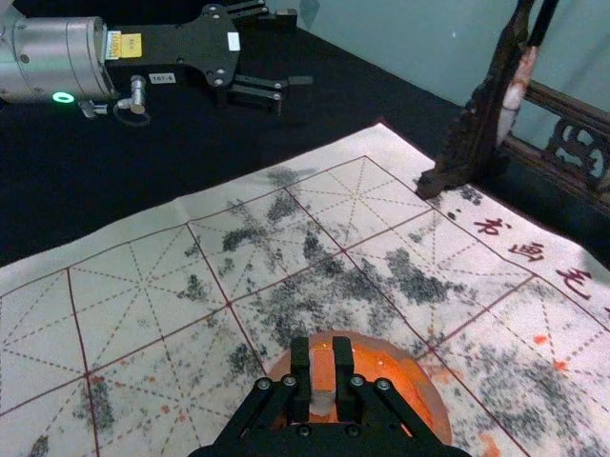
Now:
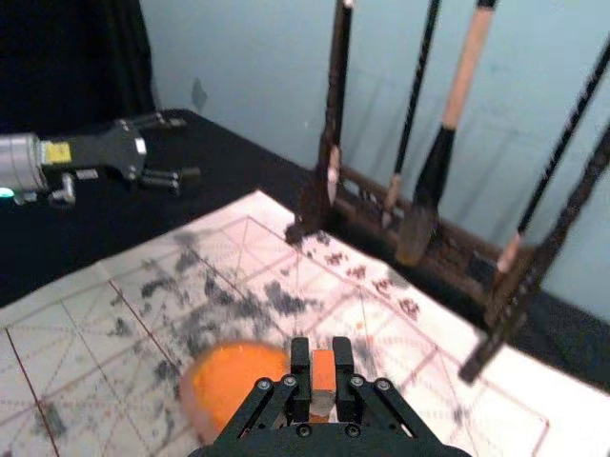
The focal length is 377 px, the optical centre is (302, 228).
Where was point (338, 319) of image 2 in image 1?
[502, 323]
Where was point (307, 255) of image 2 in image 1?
[448, 217]
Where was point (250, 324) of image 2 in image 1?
[365, 308]
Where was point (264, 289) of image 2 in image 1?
[386, 260]
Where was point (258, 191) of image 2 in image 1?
[380, 125]
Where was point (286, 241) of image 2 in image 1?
[417, 194]
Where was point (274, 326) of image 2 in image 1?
[399, 316]
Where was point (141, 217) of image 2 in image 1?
[232, 147]
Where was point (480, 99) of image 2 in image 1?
out of view
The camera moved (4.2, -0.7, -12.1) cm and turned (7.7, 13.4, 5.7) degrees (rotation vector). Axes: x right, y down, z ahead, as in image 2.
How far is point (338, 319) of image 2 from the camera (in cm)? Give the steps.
Same point in image 1: (502, 323)
Lens distortion: small
Without the rotation = (502, 323) rotated by (-7.7, -13.4, -5.7) degrees = (415, 352)
Parallax in x = 415 - 338 = 77 px
Pixels from centre = 415 - 302 = 113 px
Depth = (focal length * move right - pixels from centre * move ahead) / parallax = (377 * 4.2 - 113 * (-12.1)) / 77 = (1583.4 - (-1367.3)) / 77 = 2950.7 / 77 = 38.3 cm
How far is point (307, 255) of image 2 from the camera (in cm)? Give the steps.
Same point in image 1: (448, 217)
Lens distortion: small
Without the rotation = (448, 217) rotated by (-7.7, -13.4, -5.7) degrees = (354, 258)
Parallax in x = 354 - 307 = 47 px
Pixels from centre = 354 - 302 = 52 px
Depth = (focal length * move right - pixels from centre * move ahead) / parallax = (377 * 4.2 - 52 * (-12.1)) / 47 = (1583.4 - (-629.2)) / 47 = 2212.6 / 47 = 47.1 cm
